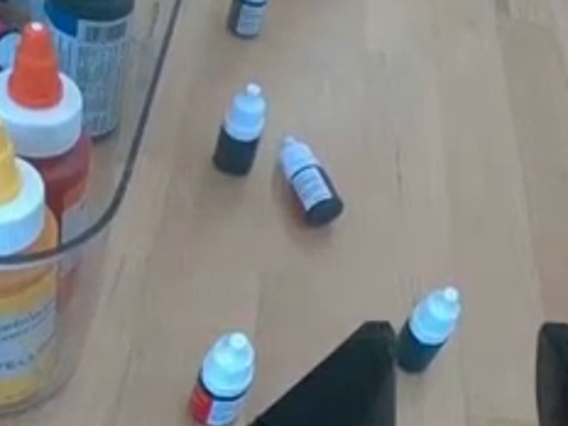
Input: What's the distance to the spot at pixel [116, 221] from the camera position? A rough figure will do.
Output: 35 centimetres or so.
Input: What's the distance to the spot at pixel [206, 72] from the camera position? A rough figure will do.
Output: 43 centimetres or so.
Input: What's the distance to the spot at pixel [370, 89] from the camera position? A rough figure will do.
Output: 45 centimetres or so.
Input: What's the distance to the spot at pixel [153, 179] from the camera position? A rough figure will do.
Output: 37 centimetres or so.
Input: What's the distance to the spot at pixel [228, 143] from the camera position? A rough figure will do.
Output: 37 centimetres or so.
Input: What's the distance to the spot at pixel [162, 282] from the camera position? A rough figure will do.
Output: 33 centimetres or so.
